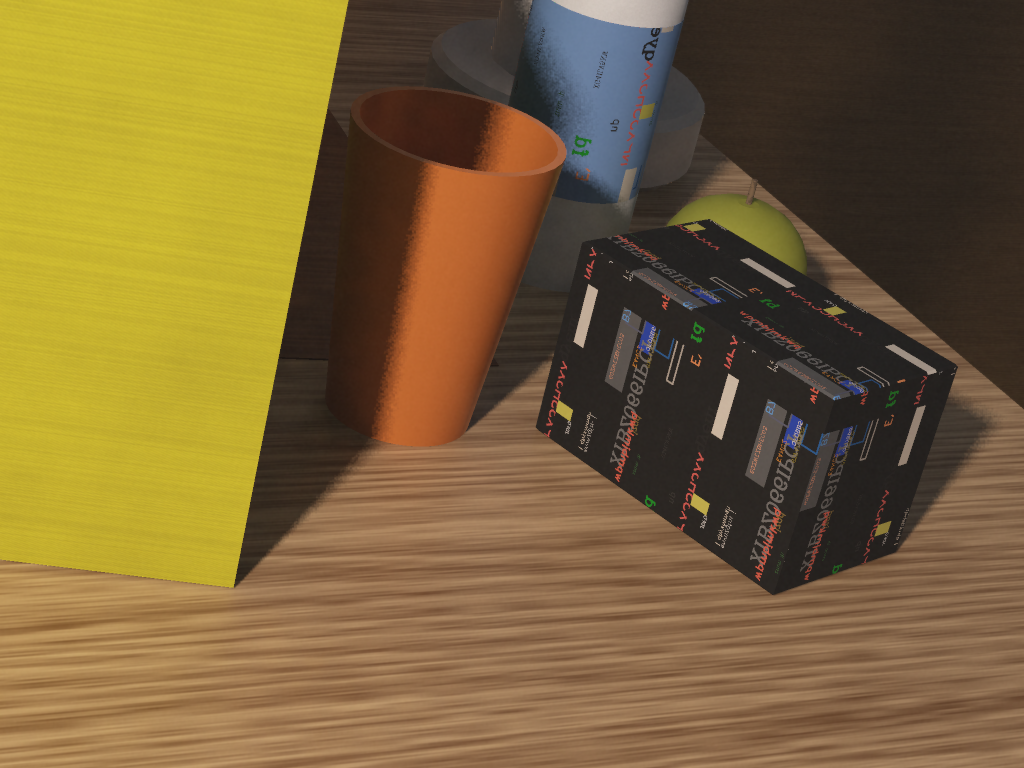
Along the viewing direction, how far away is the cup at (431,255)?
I'd estimate 79.6 centimetres.
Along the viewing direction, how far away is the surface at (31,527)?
I'd estimate 71.4 centimetres.
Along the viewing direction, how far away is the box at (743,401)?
I'd estimate 79.4 centimetres.
